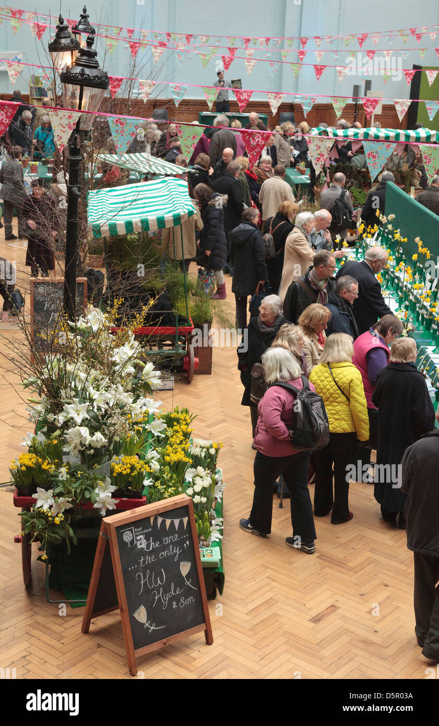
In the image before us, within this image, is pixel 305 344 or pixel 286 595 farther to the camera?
pixel 305 344

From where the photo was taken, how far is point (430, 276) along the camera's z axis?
788cm

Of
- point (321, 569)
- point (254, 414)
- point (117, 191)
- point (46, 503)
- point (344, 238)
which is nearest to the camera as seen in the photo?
point (46, 503)

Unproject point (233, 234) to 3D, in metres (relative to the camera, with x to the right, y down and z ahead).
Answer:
(0.15, -1.45, 8.84)

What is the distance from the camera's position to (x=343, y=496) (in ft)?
19.9

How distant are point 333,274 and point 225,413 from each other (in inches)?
69.2

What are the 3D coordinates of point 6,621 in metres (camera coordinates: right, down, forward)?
(-1.29, 1.56, 4.73)

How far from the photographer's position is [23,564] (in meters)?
4.97

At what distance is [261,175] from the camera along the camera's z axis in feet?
42.5

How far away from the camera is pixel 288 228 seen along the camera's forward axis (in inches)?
359

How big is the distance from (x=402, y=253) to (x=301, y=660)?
608 centimetres

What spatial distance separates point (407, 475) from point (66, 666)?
217 centimetres

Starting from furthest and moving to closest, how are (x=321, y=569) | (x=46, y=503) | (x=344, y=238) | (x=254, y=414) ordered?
(x=344, y=238)
(x=254, y=414)
(x=321, y=569)
(x=46, y=503)

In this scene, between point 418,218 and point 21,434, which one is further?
point 418,218

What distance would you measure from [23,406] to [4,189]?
20.4 ft

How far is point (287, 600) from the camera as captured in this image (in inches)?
200

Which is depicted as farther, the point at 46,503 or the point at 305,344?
the point at 305,344

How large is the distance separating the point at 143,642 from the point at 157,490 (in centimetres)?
97

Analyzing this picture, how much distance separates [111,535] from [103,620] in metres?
0.89

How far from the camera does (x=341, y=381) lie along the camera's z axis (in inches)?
227

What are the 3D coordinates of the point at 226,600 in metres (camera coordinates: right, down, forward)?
(0.05, 1.54, 5.05)

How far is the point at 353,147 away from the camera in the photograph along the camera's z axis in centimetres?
1529

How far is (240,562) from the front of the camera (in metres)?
5.51
